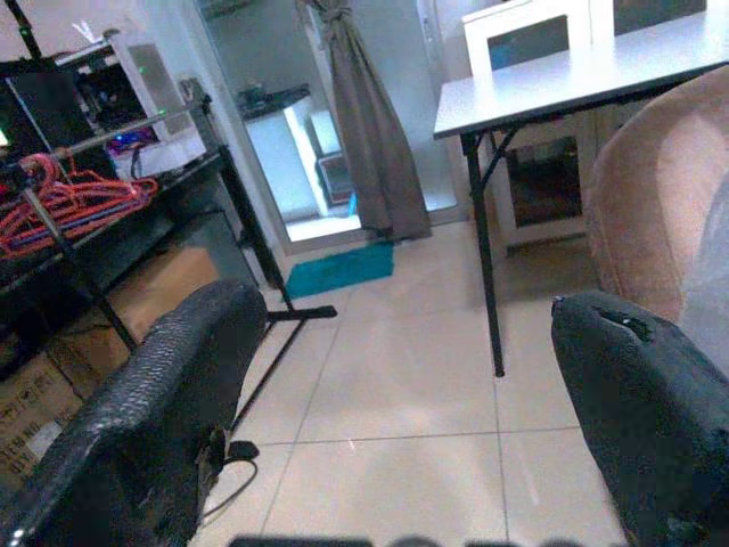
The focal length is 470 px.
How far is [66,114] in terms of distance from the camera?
1116 mm

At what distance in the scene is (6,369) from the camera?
1209mm

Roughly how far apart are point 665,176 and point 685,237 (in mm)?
98

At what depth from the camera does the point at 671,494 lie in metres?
0.064

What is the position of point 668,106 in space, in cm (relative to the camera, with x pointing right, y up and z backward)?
(46.9, 26.5, -73.4)

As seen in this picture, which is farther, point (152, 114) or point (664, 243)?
point (152, 114)

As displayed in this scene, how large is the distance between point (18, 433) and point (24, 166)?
70.5 cm

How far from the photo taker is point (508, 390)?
47.09 inches

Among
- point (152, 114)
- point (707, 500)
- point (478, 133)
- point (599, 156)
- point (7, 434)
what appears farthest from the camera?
point (152, 114)

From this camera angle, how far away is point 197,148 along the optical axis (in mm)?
1569

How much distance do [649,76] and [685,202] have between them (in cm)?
36.7

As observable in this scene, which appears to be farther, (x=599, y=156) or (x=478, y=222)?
(x=478, y=222)

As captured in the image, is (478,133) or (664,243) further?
(478,133)

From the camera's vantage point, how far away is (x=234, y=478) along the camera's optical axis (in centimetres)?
119.9

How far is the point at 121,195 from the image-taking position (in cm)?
105.1

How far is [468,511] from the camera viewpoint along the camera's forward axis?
0.963 m

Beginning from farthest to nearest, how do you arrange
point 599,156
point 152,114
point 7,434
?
point 152,114 > point 7,434 > point 599,156

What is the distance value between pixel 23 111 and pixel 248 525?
1070 millimetres

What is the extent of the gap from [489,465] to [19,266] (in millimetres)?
1137

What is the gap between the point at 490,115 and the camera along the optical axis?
3.079ft

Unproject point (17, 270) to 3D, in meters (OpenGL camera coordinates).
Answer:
(-0.777, 0.008, -1.012)

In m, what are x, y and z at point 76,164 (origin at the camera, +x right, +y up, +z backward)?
(-0.690, 0.256, -1.079)

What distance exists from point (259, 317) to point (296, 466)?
1200mm
